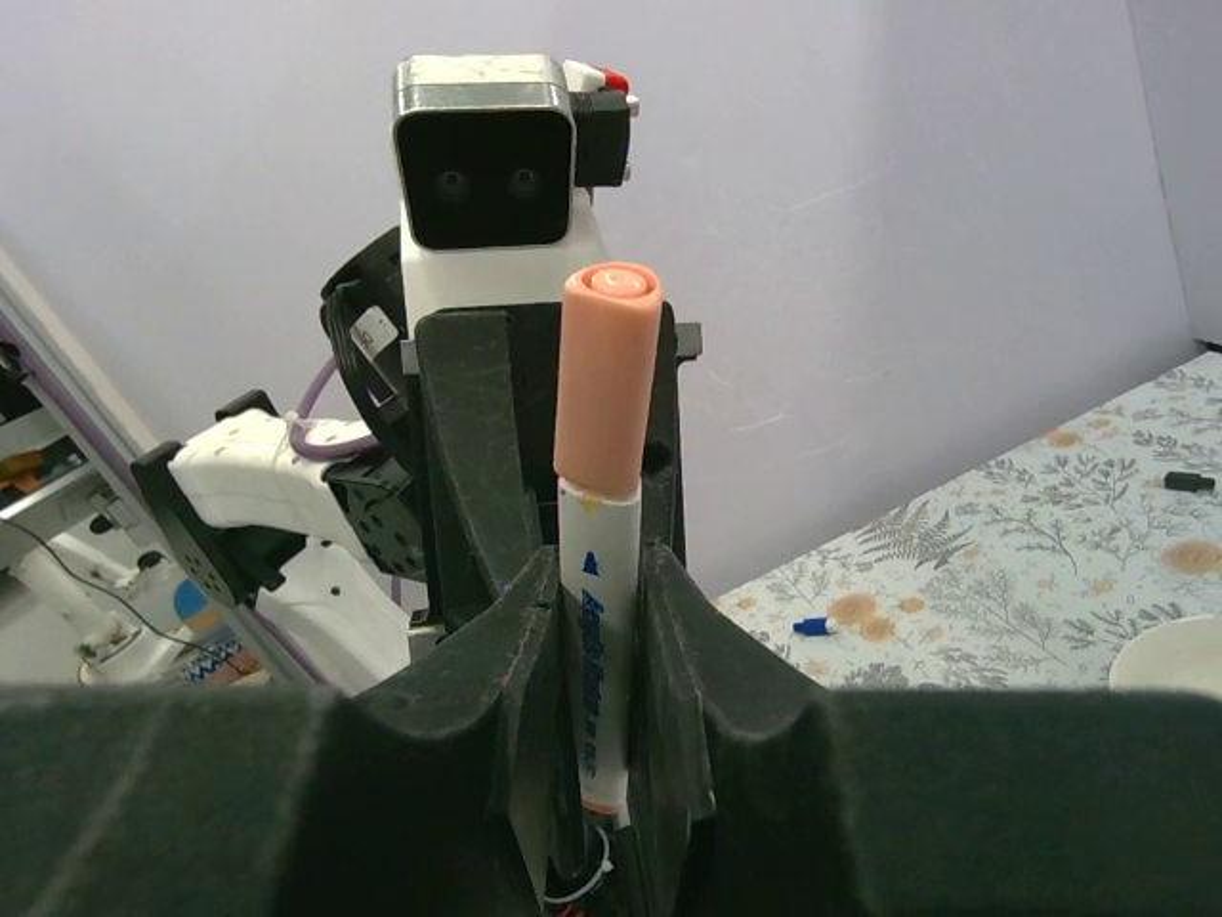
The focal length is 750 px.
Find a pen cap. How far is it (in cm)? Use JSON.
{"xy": [613, 300], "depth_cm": 9.2}
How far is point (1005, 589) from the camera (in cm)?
63.2
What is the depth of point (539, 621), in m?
0.10
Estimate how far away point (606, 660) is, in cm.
12.5
